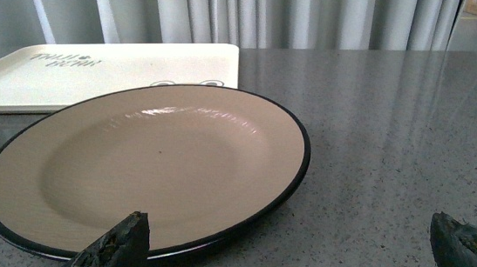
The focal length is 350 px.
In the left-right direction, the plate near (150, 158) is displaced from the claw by 10cm left.
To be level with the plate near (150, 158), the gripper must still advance 18cm.
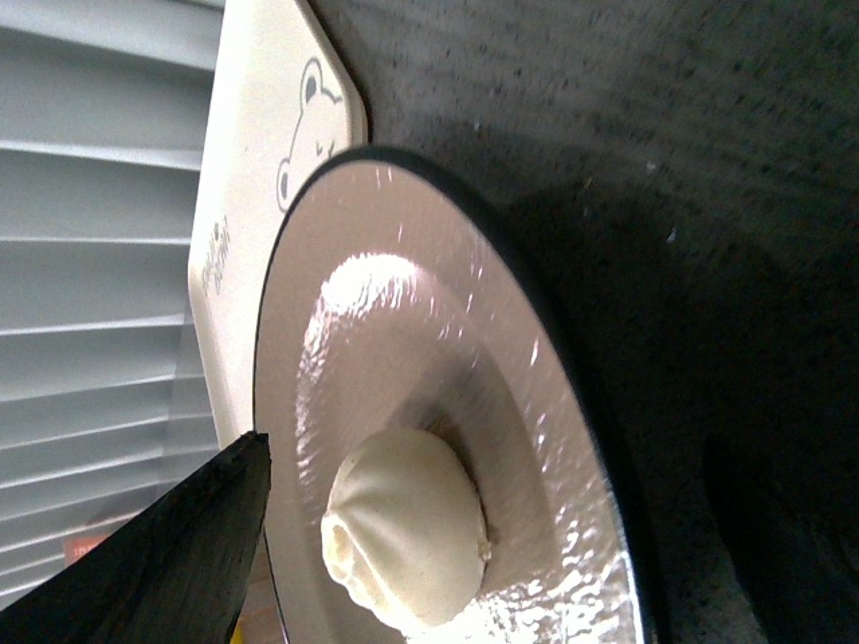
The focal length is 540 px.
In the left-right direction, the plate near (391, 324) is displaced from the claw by 2cm left.
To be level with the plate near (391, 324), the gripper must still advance 9cm.
